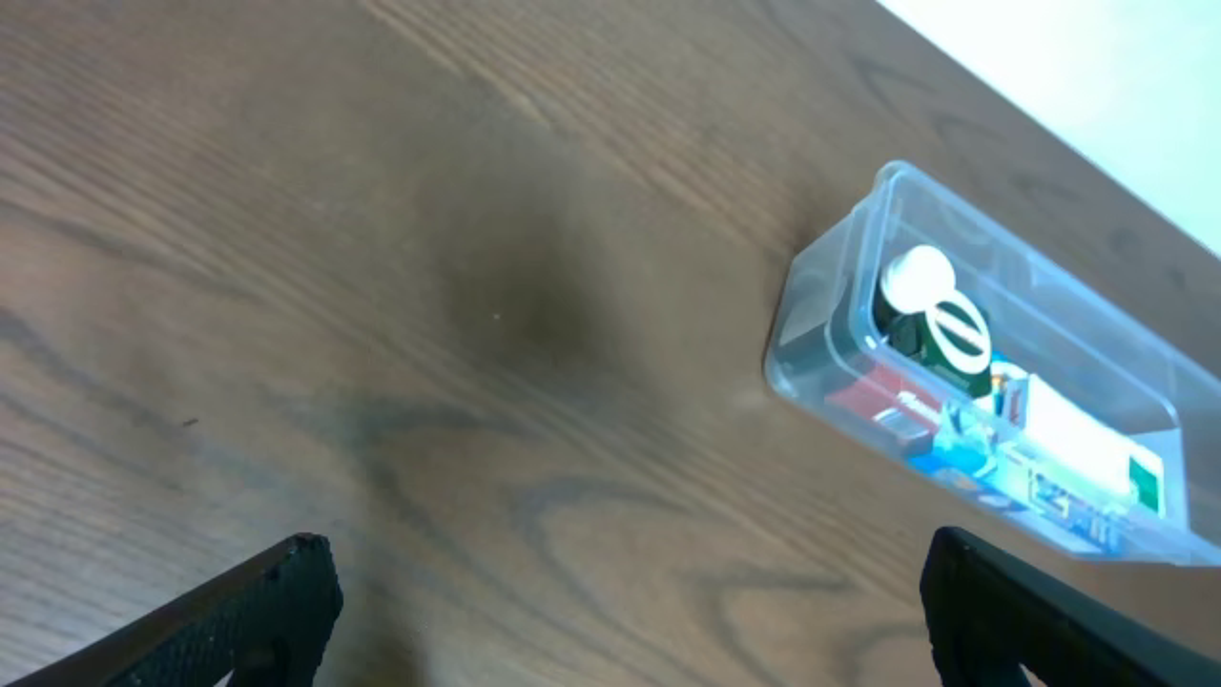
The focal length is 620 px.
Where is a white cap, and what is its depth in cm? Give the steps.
Position in the image: (918, 277)
Edge pixels: (885, 299), (948, 262)
Span in pixels = √((948 - 885)² + (299 - 262)²) = 73 px
Real span ≈ 3.6 cm
Distance from the camera = focal length · real span / span in pixels = 620 · 3.6 / 73 = 30.6 cm
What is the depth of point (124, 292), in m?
0.270
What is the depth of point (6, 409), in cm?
24.2
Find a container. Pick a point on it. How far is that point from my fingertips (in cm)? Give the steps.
Where the fingertips would meet: pixel (609, 564), depth ≈ 9.5 cm
Container: pixel (1113, 394), depth ≈ 45.8 cm
Forward = object depth - fingertip depth = 45.8 - 9.5 = 36.3 cm
Right of the fingertips ≈ 37.2 cm
Down from the fingertips ≈ 0.3 cm
Total distance = √(forward² + right² + down²) = √(36.3² + 37.2² + 0.3²) = 52.0 cm
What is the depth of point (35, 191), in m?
0.269
